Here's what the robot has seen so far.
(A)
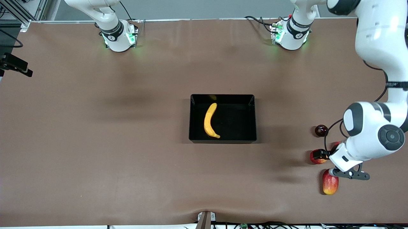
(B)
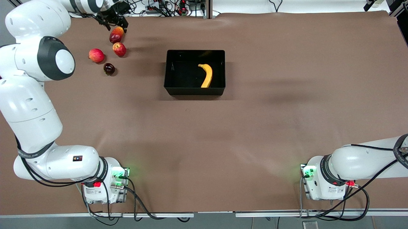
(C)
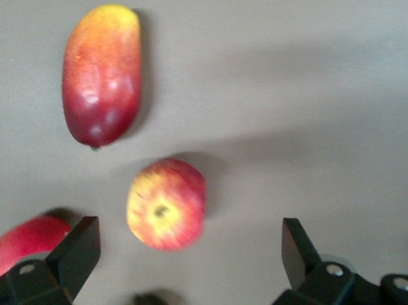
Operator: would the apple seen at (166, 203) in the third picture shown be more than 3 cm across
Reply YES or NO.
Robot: YES
